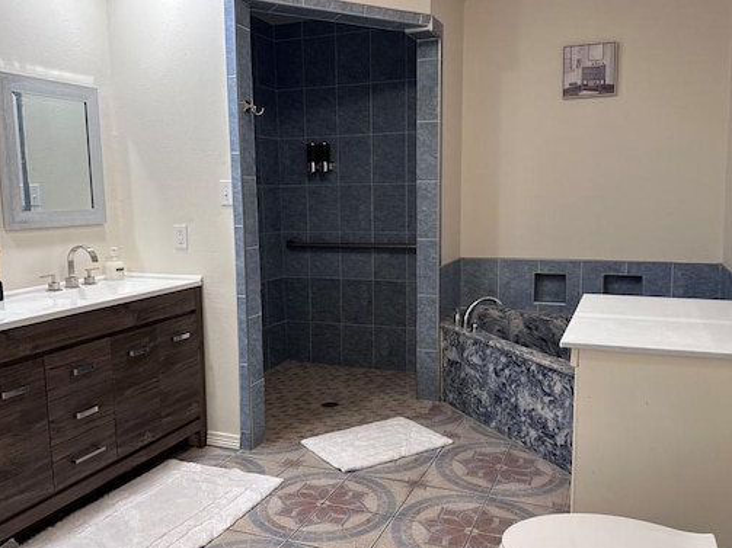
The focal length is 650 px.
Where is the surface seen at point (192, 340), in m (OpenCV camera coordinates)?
(-0.81, 0.31, 3.00)

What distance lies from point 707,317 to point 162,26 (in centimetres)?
257

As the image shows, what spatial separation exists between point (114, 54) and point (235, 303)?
1.33 meters

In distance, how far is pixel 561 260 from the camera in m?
3.90

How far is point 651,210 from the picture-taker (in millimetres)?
3715

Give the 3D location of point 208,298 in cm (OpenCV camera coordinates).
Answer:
(-74, 12, 304)

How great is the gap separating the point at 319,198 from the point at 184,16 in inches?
69.6

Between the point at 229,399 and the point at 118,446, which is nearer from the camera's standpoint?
the point at 118,446

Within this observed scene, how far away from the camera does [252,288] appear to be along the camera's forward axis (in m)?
2.99

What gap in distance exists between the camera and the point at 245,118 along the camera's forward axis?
2.89 m

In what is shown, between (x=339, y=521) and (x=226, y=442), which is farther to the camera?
(x=226, y=442)

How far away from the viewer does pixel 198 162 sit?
2.97m

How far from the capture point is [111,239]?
3.15 metres

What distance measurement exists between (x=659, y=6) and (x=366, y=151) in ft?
6.20

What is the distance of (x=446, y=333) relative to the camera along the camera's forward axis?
3602 mm

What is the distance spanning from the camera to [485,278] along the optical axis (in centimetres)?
406

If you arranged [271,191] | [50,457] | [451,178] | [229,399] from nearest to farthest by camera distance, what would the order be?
[50,457], [229,399], [451,178], [271,191]

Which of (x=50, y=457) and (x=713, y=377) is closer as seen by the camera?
(x=713, y=377)

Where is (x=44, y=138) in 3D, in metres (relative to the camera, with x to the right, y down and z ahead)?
(-1.39, -0.58, 2.78)

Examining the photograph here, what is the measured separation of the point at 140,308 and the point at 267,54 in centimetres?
238

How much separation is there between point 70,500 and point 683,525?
2.09m

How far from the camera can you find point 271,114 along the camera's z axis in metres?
4.48

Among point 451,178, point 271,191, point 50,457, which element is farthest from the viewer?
point 271,191
